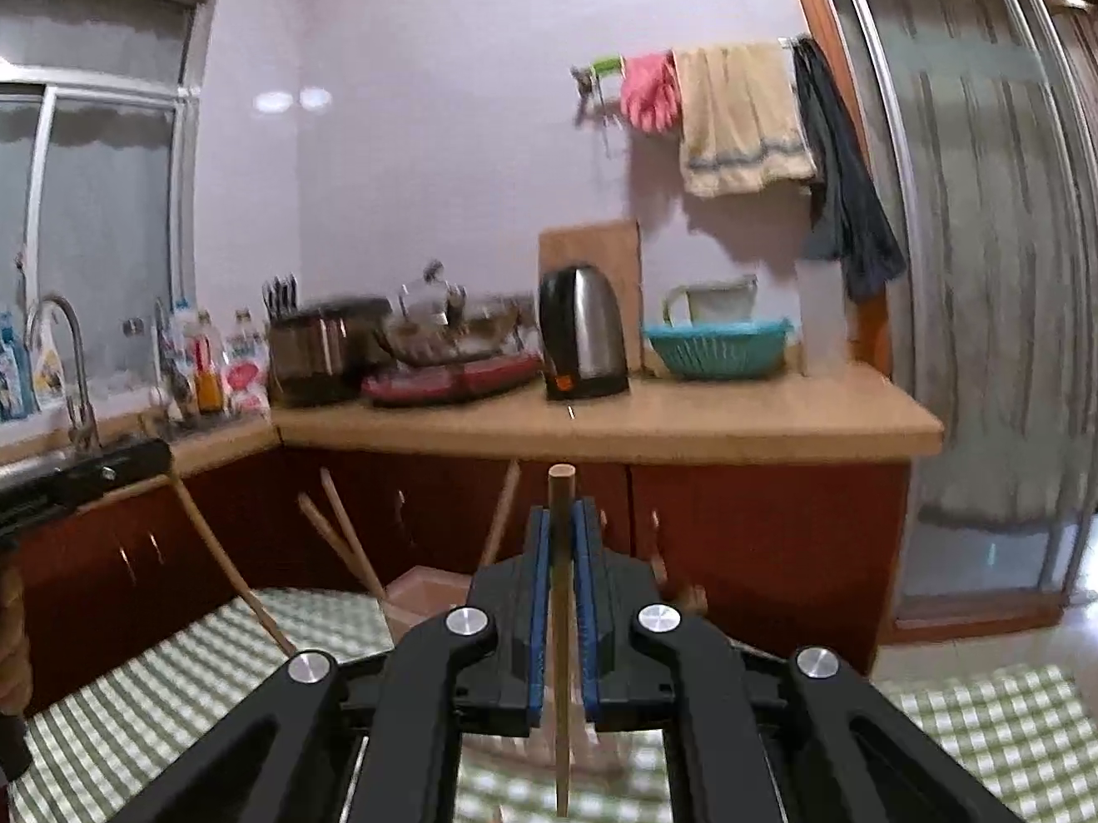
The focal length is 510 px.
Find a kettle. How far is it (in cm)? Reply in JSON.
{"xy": [577, 299], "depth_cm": 81.8}
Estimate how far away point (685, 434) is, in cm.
60.8
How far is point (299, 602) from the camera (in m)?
0.597
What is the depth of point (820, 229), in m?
0.923
